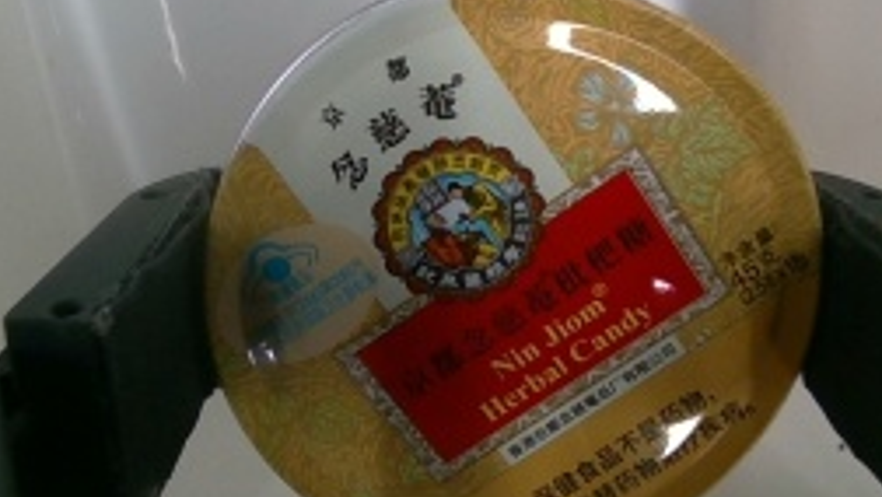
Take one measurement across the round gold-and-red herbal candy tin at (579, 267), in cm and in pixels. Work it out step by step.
Actual span: about 6.5 cm
Endpoints: (211, 267), (813, 267)
Span in pixels = 813 - 211 = 602 px
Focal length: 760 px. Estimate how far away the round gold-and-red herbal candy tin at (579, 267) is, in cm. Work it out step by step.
Distance = focal length * actual span / span in pixels = 760 * 6.5 / 602 = 8.2 cm
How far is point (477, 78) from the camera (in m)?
0.074
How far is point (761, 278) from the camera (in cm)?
8.1
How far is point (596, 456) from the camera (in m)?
0.083
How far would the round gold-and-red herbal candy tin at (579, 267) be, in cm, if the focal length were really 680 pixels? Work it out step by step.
Distance = focal length * actual span / span in pixels = 680 * 6.5 / 602 = 7.3 cm
